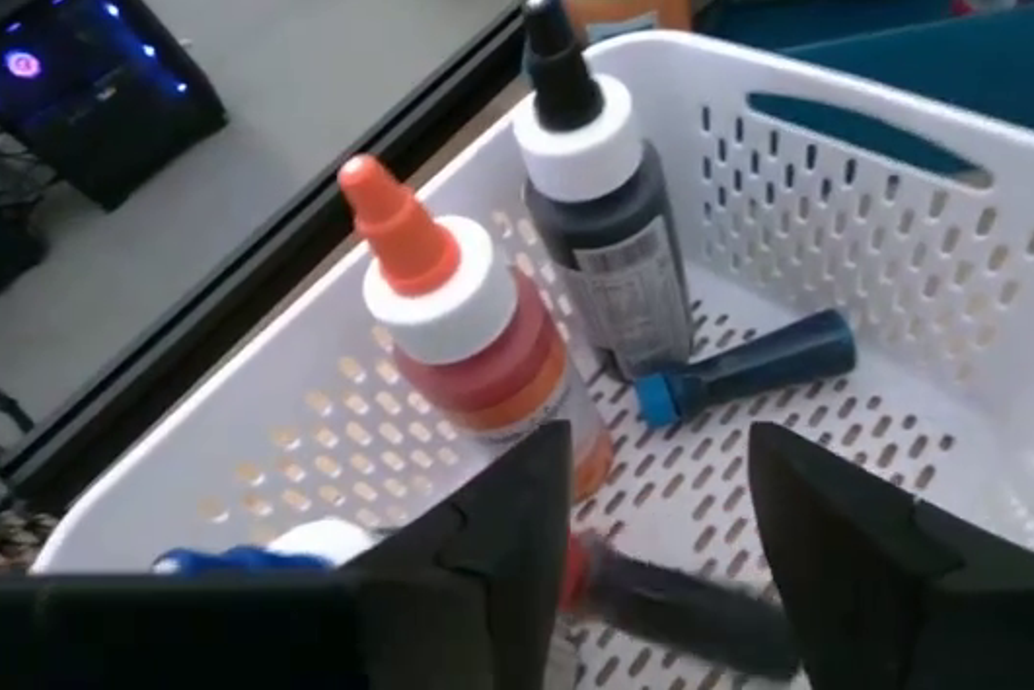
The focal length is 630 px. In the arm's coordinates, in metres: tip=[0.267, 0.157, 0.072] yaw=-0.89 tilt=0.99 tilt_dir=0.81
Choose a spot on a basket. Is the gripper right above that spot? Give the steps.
Basket: at (1023, 287)
Where the gripper would land: (703, 582)
Gap right in the image ≈ 0.083 m
Gap up in the image ≈ 0.047 m
Image right, in the arm's axes = (cos(yaw), sin(yaw)) = (cos(-0.89), sin(-0.89)) = (0.629, -0.777)
Image up, in the arm's axes = (-sin(yaw), cos(yaw)) = (0.777, 0.629)
Move = gap right * image right + gap up * image up = 0.083 * (0.629, -0.777) + 0.047 * (0.777, 0.629) = (0.089, -0.035) m
Goal = tip + move = (0.267, 0.157) + (0.089, -0.035) = (0.356, 0.122) m
Distance to move = sqrt(0.089^2 + (-0.035)^2) = 0.096 m
Lined up (within 0.02 m)? 0.096 >= 0.02, so no
